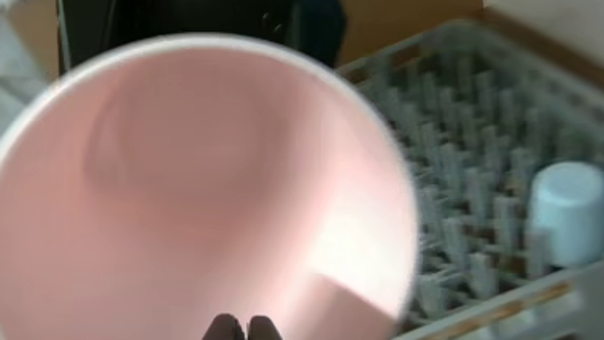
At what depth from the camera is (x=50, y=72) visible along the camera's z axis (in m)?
0.862

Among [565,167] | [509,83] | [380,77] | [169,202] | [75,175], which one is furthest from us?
[380,77]

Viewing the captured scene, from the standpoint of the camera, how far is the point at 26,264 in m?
0.107

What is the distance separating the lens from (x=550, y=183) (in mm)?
516

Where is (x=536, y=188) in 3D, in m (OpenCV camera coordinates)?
(0.222, 0.017, 0.524)

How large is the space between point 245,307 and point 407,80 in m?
0.736

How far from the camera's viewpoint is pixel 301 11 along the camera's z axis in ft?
0.609

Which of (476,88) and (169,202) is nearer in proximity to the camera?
(169,202)

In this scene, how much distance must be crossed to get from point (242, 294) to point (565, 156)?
61.8 centimetres

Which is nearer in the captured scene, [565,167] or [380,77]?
[565,167]

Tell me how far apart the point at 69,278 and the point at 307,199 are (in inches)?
2.54

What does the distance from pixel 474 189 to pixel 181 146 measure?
1.722 ft

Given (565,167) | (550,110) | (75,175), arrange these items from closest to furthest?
(75,175)
(565,167)
(550,110)

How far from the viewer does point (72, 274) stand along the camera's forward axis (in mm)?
122

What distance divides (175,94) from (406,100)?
701 millimetres

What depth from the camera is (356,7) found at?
953mm

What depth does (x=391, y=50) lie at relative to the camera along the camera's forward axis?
83.9cm

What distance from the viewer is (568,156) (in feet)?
2.175

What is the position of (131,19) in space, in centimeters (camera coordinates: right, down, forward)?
(-6.3, -5.6, 18.3)

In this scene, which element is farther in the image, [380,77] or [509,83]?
[380,77]

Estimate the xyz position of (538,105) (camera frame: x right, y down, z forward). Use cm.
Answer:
(30.8, -8.6, 71.7)

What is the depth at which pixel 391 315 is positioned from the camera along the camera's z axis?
0.380ft
